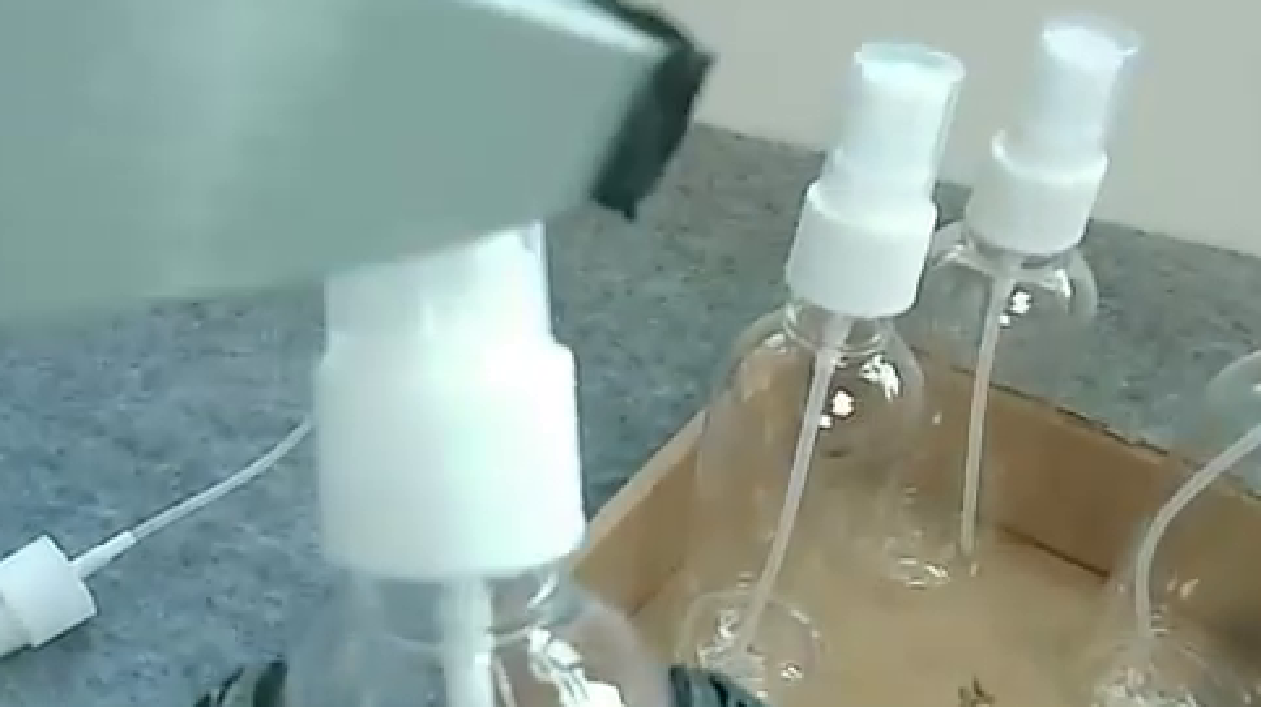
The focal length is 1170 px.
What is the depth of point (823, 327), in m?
0.211
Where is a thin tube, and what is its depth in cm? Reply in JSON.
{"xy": [836, 324], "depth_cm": 20.9}
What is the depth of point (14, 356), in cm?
36.7
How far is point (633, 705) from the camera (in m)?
0.110
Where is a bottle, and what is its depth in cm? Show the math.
Location: (818, 403)
Edges: (748, 330), (924, 404)
Apparent size = √((924 − 748)² + (404 − 330)²) = 191 px
Physical size ≈ 3.6 cm
Depth = focal length × physical size / apparent size = 1170 × 3.6 / 191 = 22.1 cm
